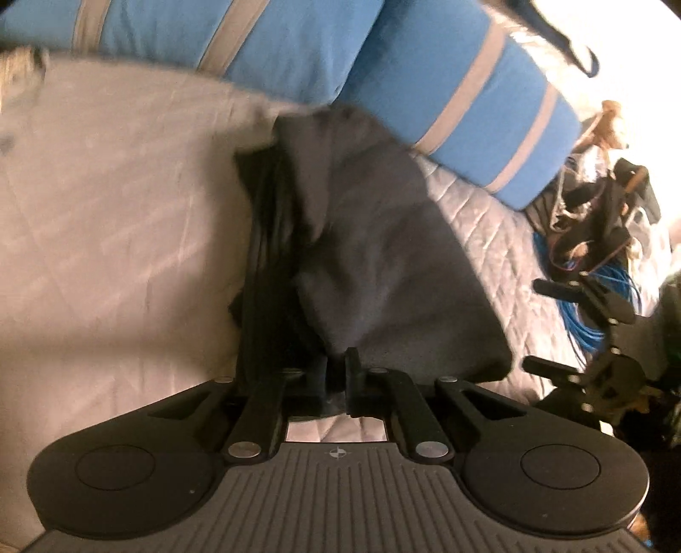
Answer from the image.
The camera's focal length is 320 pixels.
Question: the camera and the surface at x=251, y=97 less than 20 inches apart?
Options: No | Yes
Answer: Yes

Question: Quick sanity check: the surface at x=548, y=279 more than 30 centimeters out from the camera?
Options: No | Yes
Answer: Yes

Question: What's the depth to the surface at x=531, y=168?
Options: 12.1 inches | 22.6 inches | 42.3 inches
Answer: 22.6 inches

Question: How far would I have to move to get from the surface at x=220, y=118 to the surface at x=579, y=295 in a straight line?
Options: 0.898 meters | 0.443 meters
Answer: 0.443 meters

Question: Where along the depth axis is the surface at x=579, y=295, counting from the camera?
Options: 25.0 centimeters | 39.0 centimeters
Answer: 25.0 centimeters

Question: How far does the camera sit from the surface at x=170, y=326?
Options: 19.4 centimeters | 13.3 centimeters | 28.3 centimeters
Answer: 19.4 centimeters

